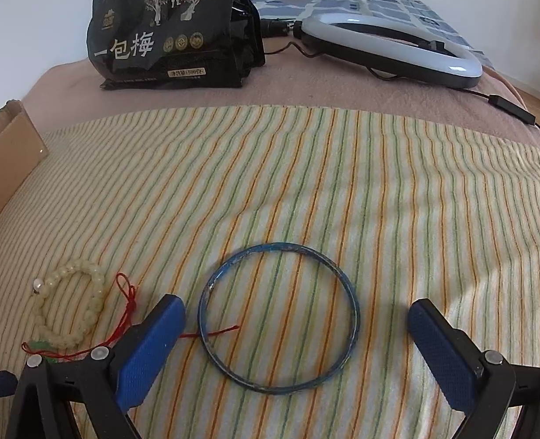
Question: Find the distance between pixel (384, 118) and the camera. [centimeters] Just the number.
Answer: 18

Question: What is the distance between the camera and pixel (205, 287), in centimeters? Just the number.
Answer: 12

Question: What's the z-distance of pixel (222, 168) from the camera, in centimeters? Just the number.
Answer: 16

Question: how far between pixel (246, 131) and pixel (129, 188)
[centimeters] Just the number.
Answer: 9

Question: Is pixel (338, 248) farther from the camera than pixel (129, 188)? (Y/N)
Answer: N

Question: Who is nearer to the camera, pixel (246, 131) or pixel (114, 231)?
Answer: pixel (114, 231)

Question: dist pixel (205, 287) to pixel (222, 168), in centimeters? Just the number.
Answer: 8

